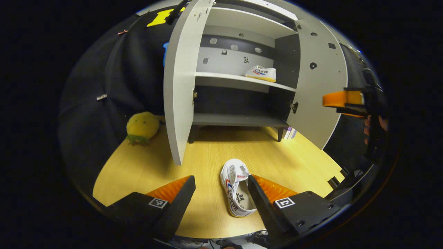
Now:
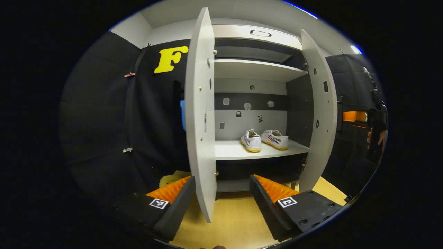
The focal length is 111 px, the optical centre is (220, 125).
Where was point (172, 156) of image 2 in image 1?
[147, 100]
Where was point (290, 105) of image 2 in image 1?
[278, 55]
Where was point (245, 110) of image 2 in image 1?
[231, 50]
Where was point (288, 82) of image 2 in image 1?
[278, 39]
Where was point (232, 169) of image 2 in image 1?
[211, 107]
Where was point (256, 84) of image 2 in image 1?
[245, 33]
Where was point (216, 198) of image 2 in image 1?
[191, 140]
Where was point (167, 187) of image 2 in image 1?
on the gripper
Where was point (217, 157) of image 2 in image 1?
[196, 75]
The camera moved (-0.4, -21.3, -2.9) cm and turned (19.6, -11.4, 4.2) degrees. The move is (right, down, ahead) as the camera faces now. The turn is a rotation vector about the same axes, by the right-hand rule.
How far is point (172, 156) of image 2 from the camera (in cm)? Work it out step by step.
Match in image 1: (147, 100)
Lens distortion: too large to triangulate
Estimated depth: about 81.5 cm
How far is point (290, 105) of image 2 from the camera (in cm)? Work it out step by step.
Match in image 1: (278, 55)
Lens distortion: too large to triangulate
Estimated depth: about 61.8 cm
